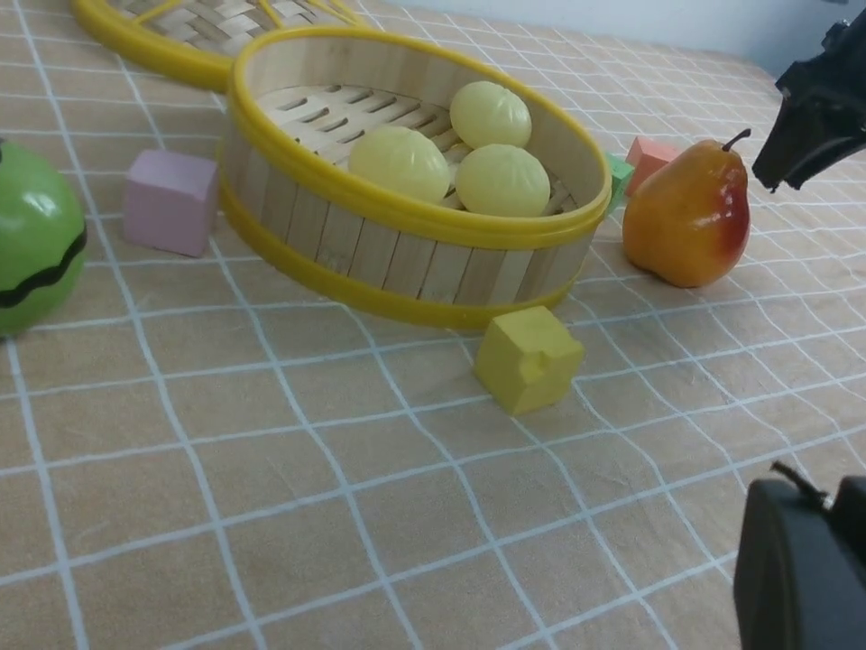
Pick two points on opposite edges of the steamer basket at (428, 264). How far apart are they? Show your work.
Actual span ≈ 19.7 cm
Opposite edges: (230, 113), (587, 250)
Apparent span = √((587 − 230)² + (250 − 113)²) = 382 px
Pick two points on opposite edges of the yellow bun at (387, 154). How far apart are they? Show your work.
Actual span ≈ 5.3 cm
Opposite edges: (354, 142), (449, 178)
Apparent span = √((449 − 354)² + (178 − 142)²) = 102 px
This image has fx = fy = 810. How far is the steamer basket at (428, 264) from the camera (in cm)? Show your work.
Distance = focal length × actual span / apparent span = 810 × 19.7 / 382 = 41.8 cm
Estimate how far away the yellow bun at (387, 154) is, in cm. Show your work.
Distance = focal length × actual span / apparent span = 810 × 5.3 / 102 = 42.1 cm
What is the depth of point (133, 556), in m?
0.268
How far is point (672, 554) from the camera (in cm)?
34.9
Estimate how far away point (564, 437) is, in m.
0.383
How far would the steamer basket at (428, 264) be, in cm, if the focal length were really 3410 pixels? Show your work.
Distance = focal length × actual span / apparent span = 3410 × 19.7 / 382 = 175.9 cm
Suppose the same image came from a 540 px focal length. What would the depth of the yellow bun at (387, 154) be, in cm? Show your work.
Distance = focal length × actual span / apparent span = 540 × 5.3 / 102 = 28.1 cm
